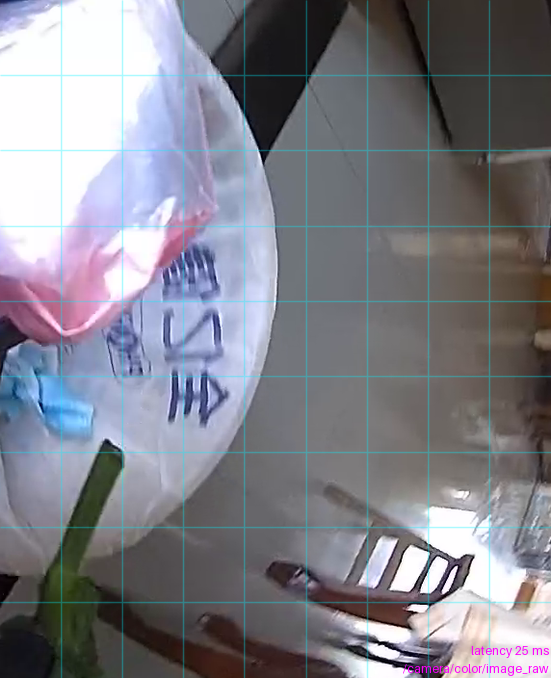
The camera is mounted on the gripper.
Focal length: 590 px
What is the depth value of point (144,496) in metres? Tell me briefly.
0.33 metres.
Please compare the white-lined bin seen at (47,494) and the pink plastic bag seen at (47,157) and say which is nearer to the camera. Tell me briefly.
Closer: the pink plastic bag
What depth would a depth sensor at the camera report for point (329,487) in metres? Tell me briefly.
Approximately 1.63 metres.
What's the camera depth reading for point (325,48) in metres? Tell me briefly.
Looks like 1.29 metres.
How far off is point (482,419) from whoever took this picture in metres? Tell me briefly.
Maybe 3.03 metres.
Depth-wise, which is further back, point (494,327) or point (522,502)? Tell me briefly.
Point (522,502) is further.
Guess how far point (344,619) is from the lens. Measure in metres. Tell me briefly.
Roughly 1.99 metres from the viewpoint.
